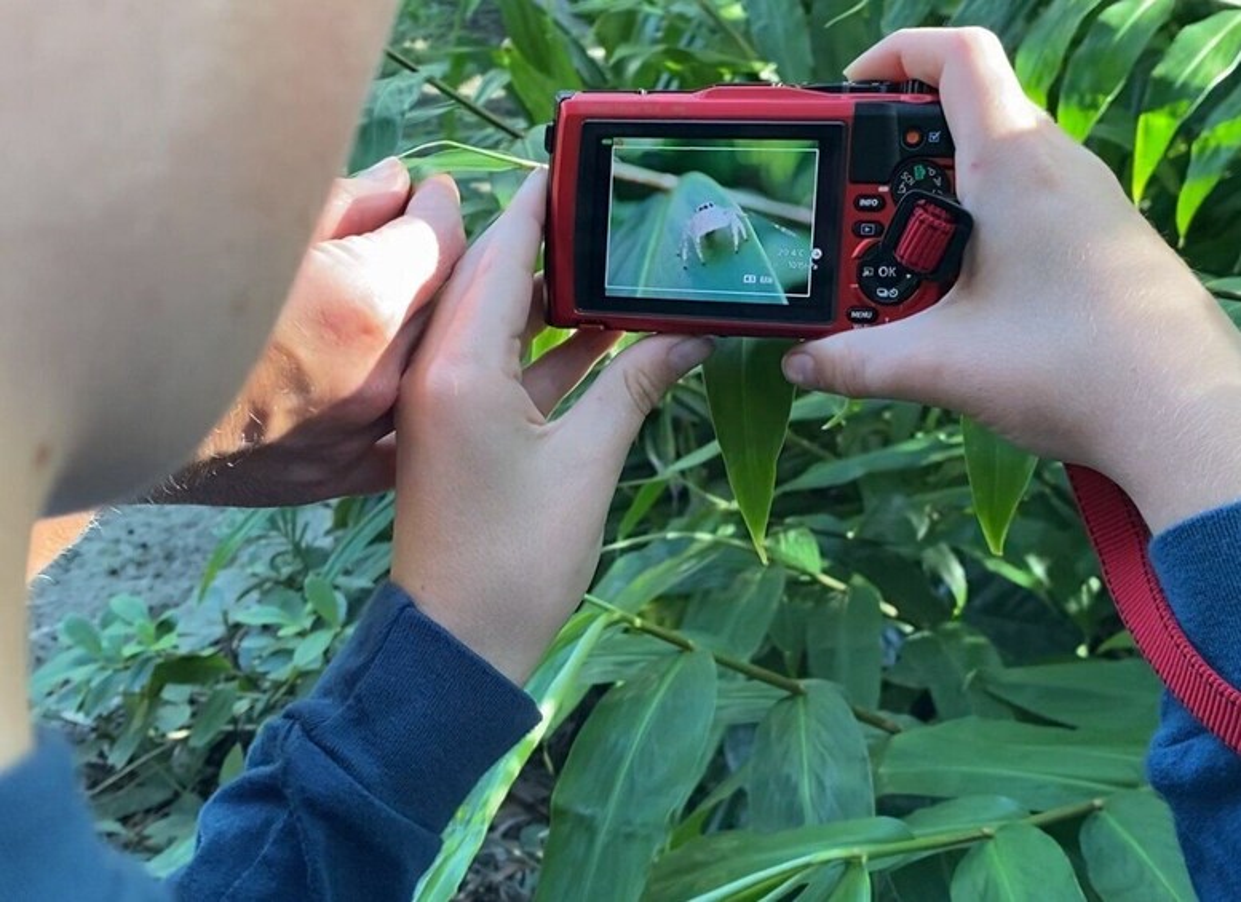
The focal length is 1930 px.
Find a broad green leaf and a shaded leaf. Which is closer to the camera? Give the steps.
Broad green leaf: at (507, 768), depth ≈ 61.5 cm
Shaded leaf: at (1011, 762), depth ≈ 68.5 cm
Depths: 61.5 < 68.5
Answer: broad green leaf
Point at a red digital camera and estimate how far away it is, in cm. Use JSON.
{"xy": [749, 209], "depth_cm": 56.3}
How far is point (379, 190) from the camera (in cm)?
58.2
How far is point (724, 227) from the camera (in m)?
0.566
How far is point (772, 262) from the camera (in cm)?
56.3
